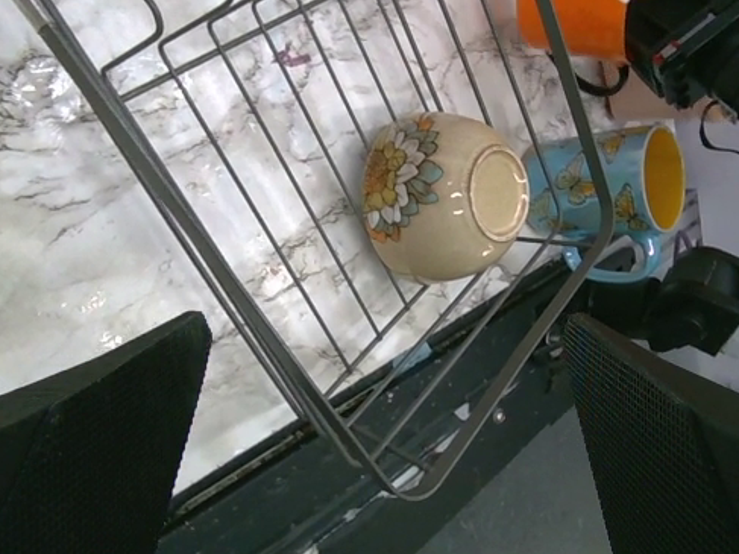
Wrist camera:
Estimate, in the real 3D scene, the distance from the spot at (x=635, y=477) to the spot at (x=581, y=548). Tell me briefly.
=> The spot at (x=635, y=477) and the spot at (x=581, y=548) sit about 57.6 cm from each other.
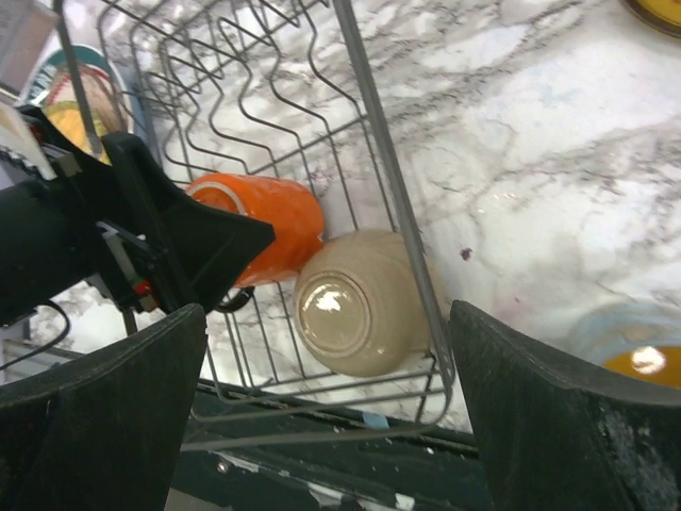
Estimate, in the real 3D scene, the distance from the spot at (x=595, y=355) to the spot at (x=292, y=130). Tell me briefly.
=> The spot at (x=595, y=355) and the spot at (x=292, y=130) sit about 30.2 cm from each other.
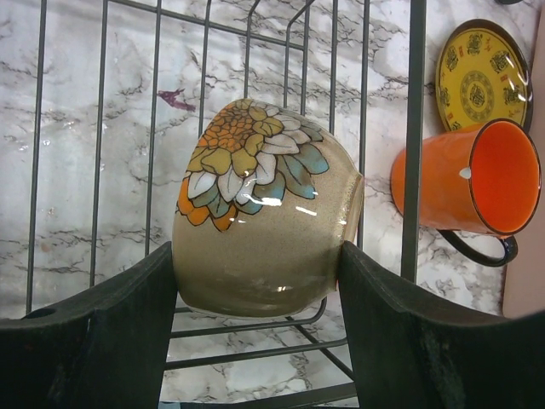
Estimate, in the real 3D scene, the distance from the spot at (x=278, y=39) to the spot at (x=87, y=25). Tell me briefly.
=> The spot at (x=278, y=39) and the spot at (x=87, y=25) sit about 13.6 cm from each other.
